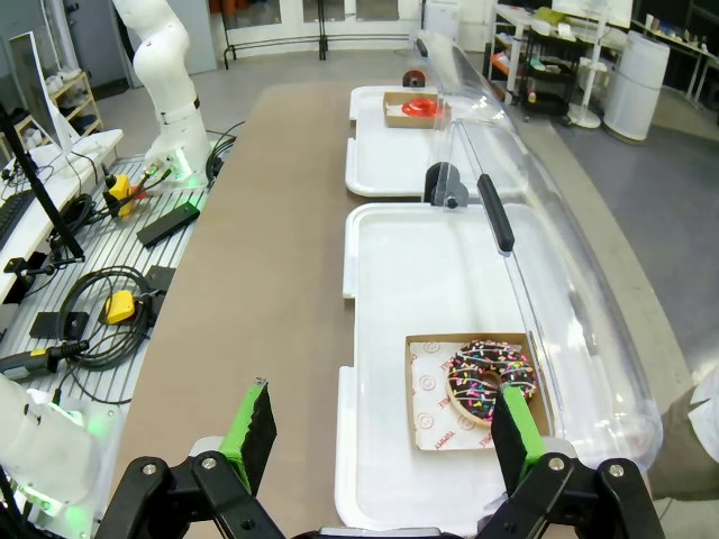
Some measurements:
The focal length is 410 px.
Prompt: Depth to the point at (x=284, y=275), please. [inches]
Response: 21.7 in

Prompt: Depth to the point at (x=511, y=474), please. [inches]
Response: 4.1 in

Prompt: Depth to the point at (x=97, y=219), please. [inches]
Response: 33.8 in

